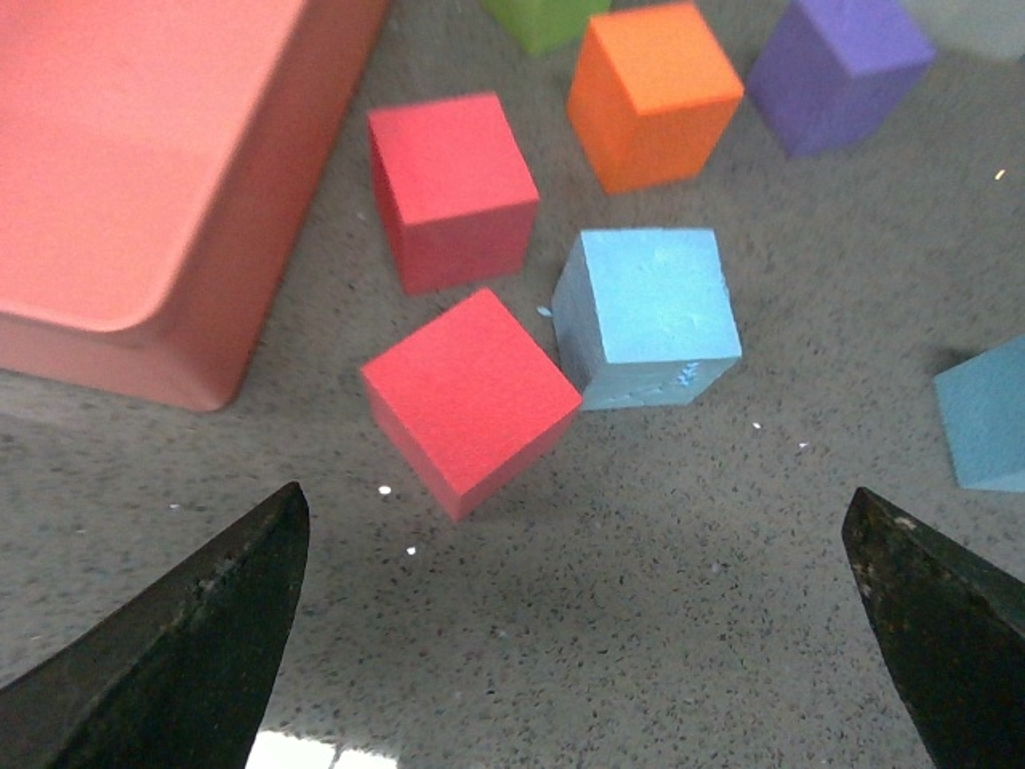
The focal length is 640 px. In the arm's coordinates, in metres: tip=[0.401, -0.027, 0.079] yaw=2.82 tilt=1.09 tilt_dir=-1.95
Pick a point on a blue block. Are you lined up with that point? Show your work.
Blue block: pixel (646, 327)
Where the gripper would land, going straight down: (476, 684)
Error right in the picture ≈ 0.054 m
Error up in the picture ≈ 0.119 m
Picture right, in the arm's axes = (cos(yaw), sin(yaw)) = (cos(2.82), sin(2.82)) = (-0.949, 0.316)
Picture up, in the arm's axes = (-sin(yaw), cos(yaw)) = (-0.316, -0.949)
Move = error right * picture right + error up * picture up = 0.054 * (-0.949, 0.316) + 0.119 * (-0.316, -0.949) = (-0.089, -0.096) m
New position = tip + move = (0.401, -0.027) + (-0.089, -0.096) = (0.312, -0.123) m
Length of the move = sqrt((-0.089)^2 + (-0.096)^2) = 0.131 m
Lined up (within 0.02 m)? 0.131 >= 0.02, so no
